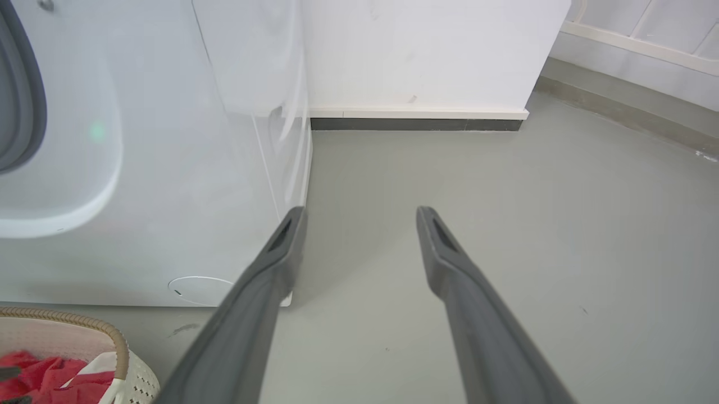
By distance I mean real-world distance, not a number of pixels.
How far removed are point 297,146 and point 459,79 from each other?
1.740 feet

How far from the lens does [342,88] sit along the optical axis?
0.819 meters

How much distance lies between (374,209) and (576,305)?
0.440 metres

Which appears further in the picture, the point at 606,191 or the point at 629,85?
the point at 629,85

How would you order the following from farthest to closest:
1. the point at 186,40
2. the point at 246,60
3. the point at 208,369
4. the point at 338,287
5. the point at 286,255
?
the point at 338,287
the point at 246,60
the point at 186,40
the point at 286,255
the point at 208,369

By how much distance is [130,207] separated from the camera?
27.7 centimetres

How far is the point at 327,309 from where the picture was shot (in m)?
0.499

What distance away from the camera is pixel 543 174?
767 mm

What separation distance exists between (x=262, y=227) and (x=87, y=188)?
18.6 cm

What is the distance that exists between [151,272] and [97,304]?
0.190 meters

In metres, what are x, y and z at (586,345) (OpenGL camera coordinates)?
(0.388, -0.250, -0.456)

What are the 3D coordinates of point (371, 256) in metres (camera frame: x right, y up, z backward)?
(0.026, -0.121, -0.580)

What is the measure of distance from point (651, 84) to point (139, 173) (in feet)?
5.605

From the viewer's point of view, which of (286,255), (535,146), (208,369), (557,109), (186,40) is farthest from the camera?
(557,109)

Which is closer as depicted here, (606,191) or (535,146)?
(606,191)

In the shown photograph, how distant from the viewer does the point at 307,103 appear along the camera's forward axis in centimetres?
73.9

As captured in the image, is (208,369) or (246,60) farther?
(246,60)

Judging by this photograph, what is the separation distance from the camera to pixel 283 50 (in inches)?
16.87

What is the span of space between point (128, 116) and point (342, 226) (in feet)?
1.534

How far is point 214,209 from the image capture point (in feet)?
0.935

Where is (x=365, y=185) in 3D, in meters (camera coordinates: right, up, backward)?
(0.018, 0.036, -0.732)

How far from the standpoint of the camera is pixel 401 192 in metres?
0.714

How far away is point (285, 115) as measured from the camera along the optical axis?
1.455ft
